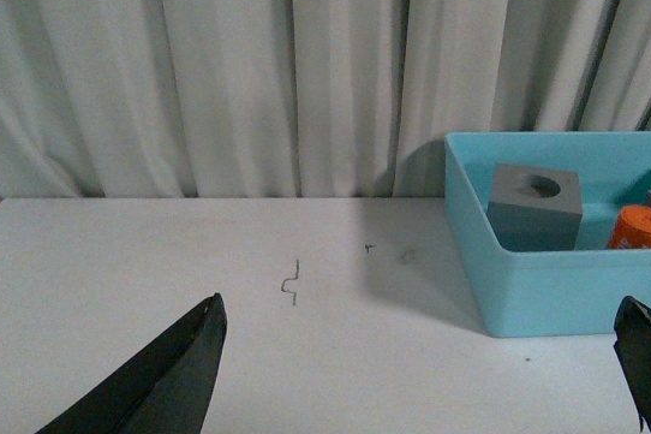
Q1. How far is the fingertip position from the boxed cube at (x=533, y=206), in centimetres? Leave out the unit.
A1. 39.8

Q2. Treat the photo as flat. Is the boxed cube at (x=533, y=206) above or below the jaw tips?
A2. above

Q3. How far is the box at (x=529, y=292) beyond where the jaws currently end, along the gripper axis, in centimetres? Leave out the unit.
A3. 22.8

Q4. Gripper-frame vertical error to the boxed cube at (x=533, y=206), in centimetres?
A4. 16.9 down

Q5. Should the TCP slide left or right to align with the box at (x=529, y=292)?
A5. right

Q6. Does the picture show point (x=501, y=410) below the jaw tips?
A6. yes

